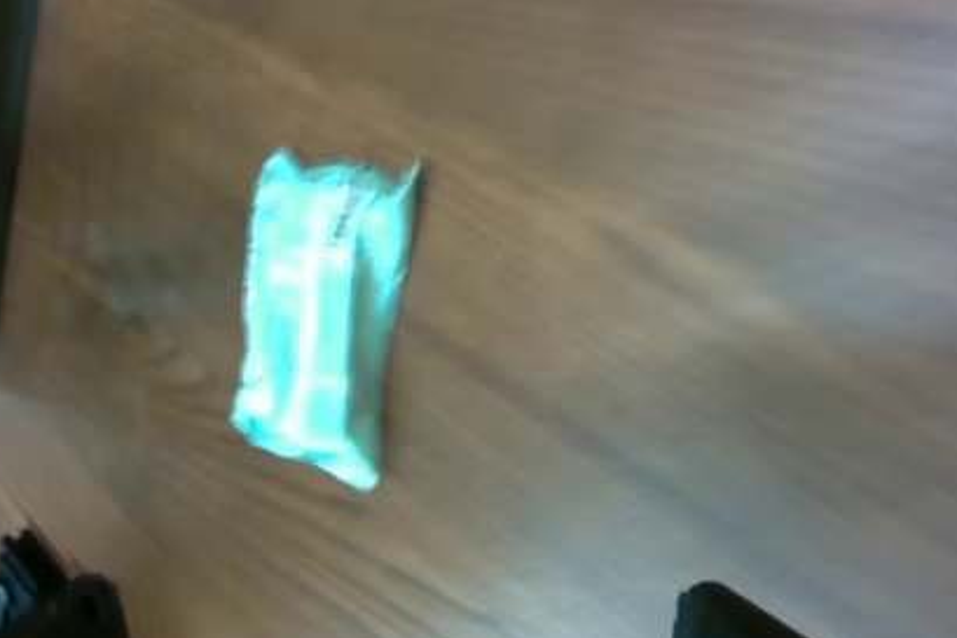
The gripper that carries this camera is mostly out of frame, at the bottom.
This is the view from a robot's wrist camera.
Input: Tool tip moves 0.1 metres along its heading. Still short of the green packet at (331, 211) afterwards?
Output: yes
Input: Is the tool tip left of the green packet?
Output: no
